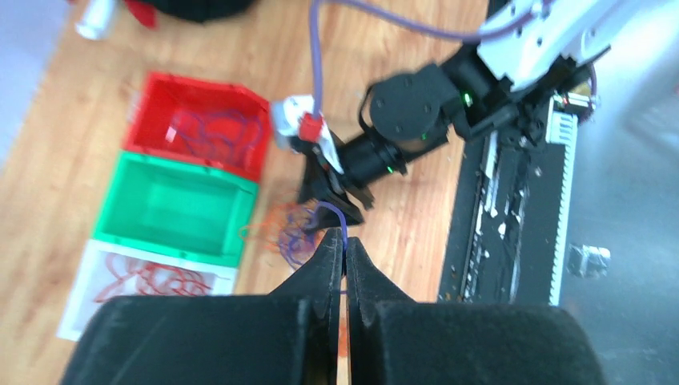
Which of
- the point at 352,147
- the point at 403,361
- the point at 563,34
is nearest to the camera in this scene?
the point at 403,361

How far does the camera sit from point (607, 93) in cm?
54.9

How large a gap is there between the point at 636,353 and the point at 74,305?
740 mm

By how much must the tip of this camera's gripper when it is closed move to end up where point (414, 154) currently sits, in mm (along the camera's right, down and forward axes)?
(70, -60, 199)

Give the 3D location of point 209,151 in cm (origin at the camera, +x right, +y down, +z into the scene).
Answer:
(-21.3, -6.8, 53.8)

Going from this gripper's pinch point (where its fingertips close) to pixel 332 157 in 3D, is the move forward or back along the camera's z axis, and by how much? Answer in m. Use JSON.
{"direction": "forward", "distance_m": 0.186}

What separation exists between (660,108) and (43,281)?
3.227 feet

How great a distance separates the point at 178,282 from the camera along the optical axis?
0.50 m

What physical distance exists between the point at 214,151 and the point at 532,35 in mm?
445

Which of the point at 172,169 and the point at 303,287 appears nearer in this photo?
the point at 303,287

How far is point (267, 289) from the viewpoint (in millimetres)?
499

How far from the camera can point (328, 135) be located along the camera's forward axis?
0.32 metres

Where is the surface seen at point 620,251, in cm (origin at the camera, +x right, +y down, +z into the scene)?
(40.0, 8.1, 49.7)

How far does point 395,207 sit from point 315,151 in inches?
9.01

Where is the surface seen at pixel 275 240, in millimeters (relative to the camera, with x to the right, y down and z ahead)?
(-103, 65, 513)

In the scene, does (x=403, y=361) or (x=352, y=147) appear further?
(x=352, y=147)

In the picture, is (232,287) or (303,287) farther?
(232,287)

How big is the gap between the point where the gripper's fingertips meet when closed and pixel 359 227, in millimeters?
366

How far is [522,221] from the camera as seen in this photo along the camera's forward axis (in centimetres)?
50.8

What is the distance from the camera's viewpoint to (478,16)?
58.0 centimetres

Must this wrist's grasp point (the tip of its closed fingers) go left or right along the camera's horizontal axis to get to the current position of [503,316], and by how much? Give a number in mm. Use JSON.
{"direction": "right", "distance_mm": 16}

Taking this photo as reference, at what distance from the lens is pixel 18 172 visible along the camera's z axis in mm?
539

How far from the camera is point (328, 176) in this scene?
1.136 ft

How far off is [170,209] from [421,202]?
0.38m

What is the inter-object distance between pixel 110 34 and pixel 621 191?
0.86 meters

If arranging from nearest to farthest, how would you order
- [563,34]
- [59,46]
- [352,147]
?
[563,34], [352,147], [59,46]

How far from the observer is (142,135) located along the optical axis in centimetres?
48.3
